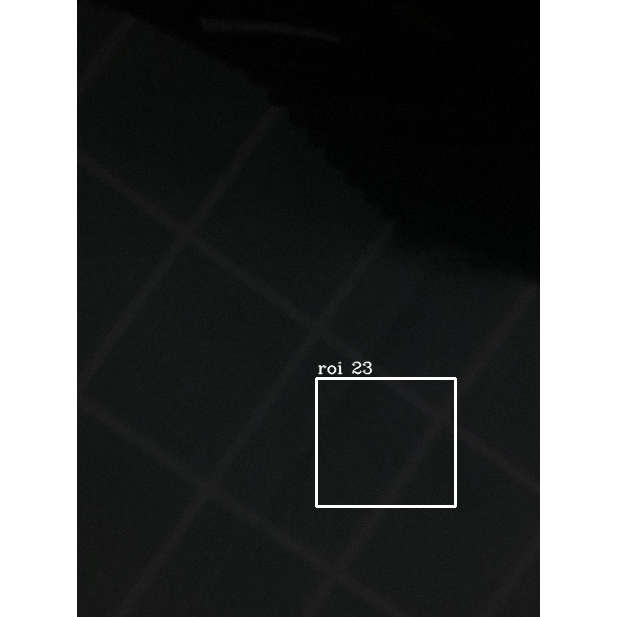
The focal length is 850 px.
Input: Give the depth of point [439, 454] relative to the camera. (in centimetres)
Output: 23.0
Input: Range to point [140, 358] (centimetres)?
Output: 21.8
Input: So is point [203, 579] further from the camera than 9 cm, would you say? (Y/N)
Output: Y
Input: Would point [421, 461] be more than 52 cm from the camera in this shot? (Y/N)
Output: N
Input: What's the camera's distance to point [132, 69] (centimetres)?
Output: 21.6
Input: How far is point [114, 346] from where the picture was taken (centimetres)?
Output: 21.7
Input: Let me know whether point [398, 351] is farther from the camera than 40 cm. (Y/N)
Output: N
